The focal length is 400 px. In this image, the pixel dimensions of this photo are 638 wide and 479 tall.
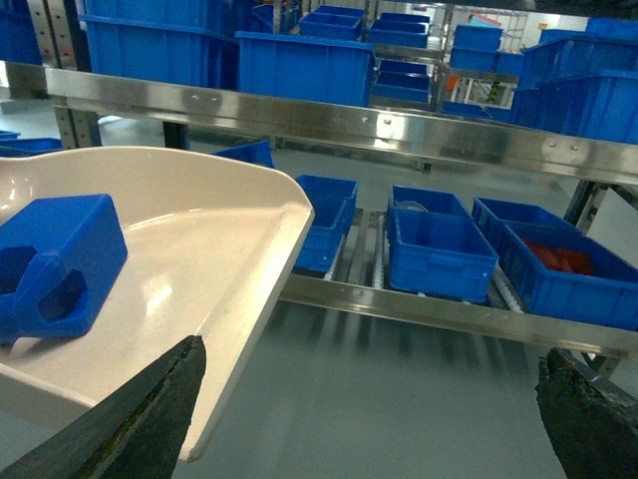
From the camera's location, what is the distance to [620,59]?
1253 mm

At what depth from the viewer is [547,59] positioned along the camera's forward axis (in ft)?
4.612

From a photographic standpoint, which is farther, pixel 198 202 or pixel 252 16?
pixel 252 16

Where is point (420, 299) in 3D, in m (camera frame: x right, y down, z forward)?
(0.302, 0.167, 1.283)

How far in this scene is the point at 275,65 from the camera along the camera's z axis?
1.056 metres

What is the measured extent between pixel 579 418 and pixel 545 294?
1334mm

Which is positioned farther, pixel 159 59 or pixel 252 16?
pixel 252 16

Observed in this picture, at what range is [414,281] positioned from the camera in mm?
1339

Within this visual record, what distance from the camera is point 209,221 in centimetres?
31.4

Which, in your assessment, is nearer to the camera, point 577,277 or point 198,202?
point 198,202

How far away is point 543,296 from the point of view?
125.1 cm

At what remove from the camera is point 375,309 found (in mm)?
1317

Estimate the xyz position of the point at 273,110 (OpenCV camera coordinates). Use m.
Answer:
(-0.142, -0.373, 1.075)

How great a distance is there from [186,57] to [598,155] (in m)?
1.112

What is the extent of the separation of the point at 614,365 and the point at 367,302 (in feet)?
3.087

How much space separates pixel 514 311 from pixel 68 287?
1.289m

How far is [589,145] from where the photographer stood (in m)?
0.991
